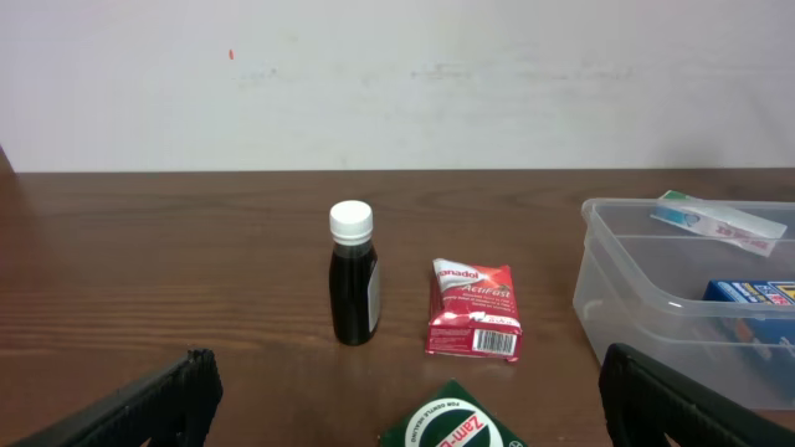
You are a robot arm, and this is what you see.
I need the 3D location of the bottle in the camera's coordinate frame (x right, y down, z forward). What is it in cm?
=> (-3.3, 4.8, 29.3)
